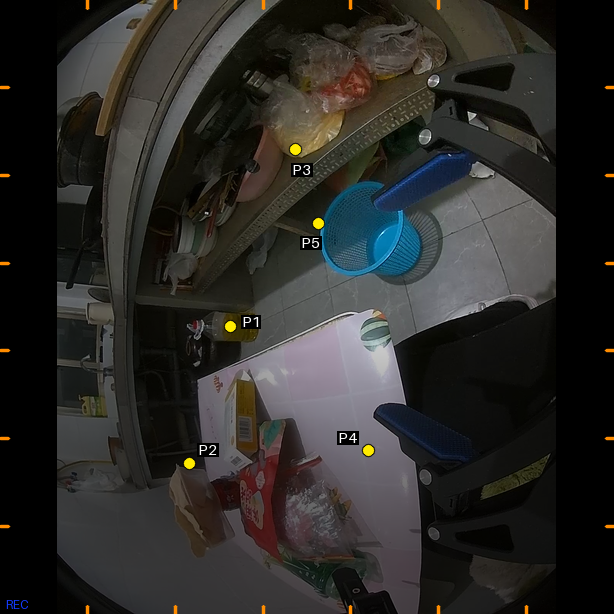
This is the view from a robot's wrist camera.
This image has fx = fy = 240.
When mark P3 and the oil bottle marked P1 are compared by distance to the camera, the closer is mark P3.
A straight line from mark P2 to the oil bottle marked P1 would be 97.2 cm long.
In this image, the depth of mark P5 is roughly 95.4 cm.
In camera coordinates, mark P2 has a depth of 114.1 cm.
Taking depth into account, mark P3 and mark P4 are 58.7 cm apart.
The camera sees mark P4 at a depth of 21.6 cm.
